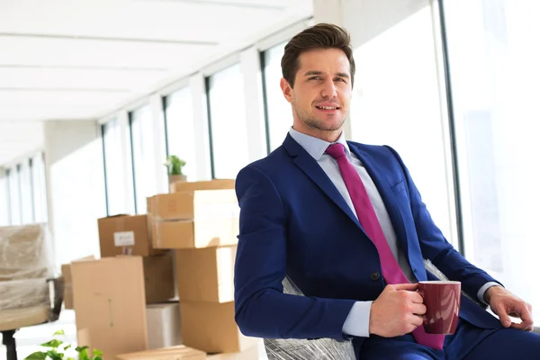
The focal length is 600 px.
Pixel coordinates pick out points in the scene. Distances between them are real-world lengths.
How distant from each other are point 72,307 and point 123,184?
5.13 metres

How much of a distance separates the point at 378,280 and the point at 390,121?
2.82 metres

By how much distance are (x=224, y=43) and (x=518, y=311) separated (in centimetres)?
465

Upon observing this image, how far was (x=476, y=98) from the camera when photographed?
11.0ft

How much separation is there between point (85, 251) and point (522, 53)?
7.69 m

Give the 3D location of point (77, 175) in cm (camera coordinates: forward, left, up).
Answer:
(938, 298, 6)

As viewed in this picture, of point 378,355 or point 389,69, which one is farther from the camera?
point 389,69

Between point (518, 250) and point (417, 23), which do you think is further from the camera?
point (417, 23)

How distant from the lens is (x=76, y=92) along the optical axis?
718 centimetres

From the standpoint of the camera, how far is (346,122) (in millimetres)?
4156

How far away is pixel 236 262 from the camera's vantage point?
1.16 metres

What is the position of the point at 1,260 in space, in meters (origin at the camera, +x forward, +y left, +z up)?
(3.57, 1.59, -0.48)

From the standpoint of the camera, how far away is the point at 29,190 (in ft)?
43.9

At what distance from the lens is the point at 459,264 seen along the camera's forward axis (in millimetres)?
1307

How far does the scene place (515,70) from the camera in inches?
120

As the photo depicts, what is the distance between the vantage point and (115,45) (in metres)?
5.26

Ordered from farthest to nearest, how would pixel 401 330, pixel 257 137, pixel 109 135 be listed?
pixel 109 135 > pixel 257 137 > pixel 401 330

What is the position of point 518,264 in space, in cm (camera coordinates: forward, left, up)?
(311, -128, -43)

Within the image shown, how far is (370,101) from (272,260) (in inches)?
118

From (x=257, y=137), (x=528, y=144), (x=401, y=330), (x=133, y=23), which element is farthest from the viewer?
(x=257, y=137)

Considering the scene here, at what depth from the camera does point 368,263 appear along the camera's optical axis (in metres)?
1.17

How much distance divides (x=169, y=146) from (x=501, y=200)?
4891mm

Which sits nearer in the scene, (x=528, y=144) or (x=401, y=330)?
(x=401, y=330)
